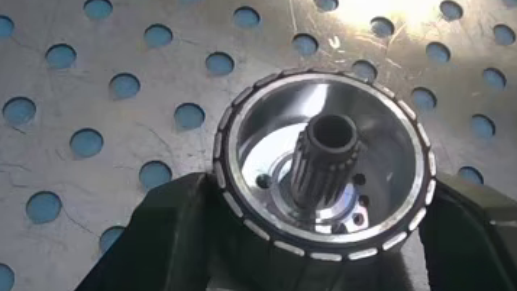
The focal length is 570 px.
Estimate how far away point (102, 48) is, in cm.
12.2
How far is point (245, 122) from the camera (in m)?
0.11
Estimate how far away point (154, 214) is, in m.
0.09
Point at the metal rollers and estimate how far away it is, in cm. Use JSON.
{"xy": [328, 186], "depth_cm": 9.5}
